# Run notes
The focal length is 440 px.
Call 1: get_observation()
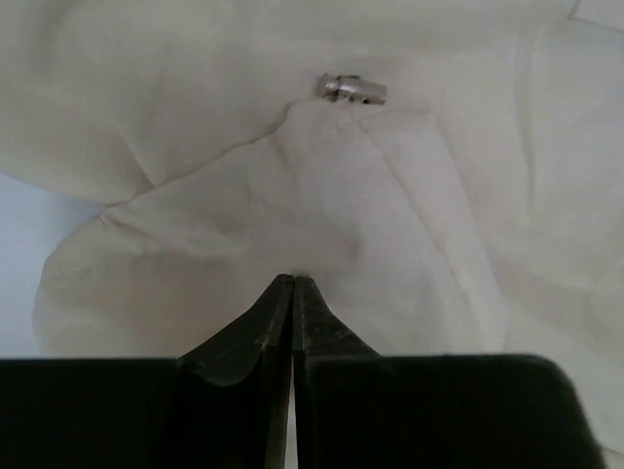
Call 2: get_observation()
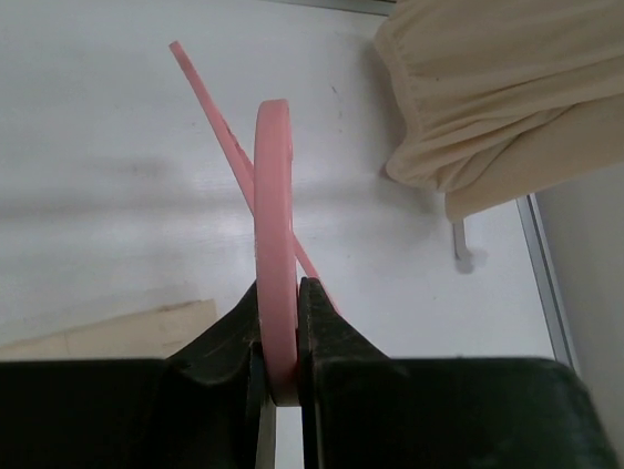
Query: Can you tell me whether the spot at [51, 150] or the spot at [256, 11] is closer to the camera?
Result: the spot at [51, 150]
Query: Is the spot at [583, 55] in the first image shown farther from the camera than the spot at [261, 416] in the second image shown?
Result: yep
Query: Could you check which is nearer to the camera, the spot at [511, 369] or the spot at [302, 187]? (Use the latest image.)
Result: the spot at [511, 369]
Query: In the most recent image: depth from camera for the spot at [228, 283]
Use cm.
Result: about 43.9cm
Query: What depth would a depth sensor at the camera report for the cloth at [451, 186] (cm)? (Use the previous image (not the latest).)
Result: about 15.7cm
